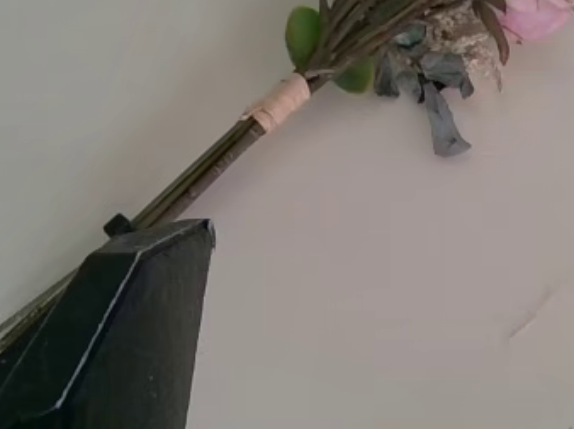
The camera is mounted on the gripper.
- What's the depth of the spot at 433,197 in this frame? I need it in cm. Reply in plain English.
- In this image, the depth of the spot at 433,197 is roughly 29.6 cm.
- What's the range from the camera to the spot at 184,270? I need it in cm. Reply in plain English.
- The spot at 184,270 is at a depth of 9.3 cm.
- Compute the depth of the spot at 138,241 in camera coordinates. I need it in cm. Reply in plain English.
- The spot at 138,241 is at a depth of 8.6 cm.
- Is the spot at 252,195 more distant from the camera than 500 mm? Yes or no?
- no
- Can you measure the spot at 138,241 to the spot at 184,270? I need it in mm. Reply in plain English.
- The distance of the spot at 138,241 from the spot at 184,270 is about 10 mm.
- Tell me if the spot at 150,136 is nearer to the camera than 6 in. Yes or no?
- no
